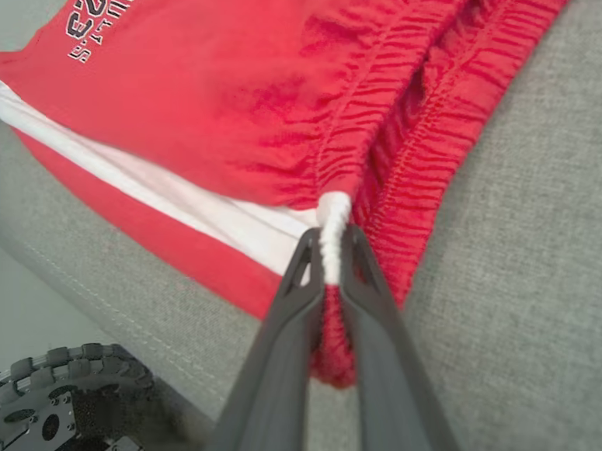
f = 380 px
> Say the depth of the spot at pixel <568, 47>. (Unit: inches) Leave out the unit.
4.1
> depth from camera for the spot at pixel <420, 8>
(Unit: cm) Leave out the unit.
12.2
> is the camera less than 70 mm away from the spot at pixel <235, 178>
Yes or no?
No.
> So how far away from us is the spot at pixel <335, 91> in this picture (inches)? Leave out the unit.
5.1
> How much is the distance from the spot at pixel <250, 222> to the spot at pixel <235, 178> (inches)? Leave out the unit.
0.7
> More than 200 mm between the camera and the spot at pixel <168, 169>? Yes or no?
No.
